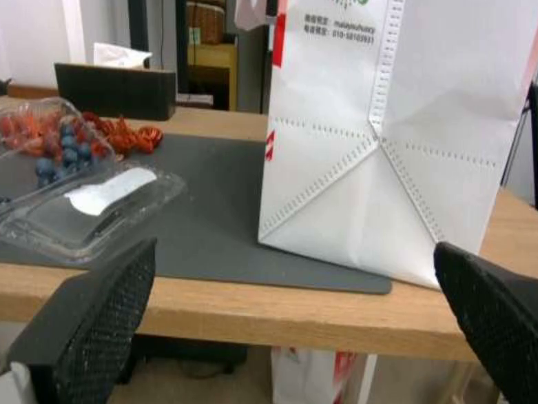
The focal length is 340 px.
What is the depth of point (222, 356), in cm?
127.4
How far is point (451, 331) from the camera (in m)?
0.284
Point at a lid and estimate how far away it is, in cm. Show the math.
Location: (99, 205)
Edge pixels: (26, 247), (174, 175)
Size in the image = √((174 - 26)² + (247 - 175)²) = 165 px
Physical size ≈ 20.3 cm
Depth = focal length · physical size / size in the image = 340 · 20.3 / 165 = 41.8 cm
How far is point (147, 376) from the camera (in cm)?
124.2
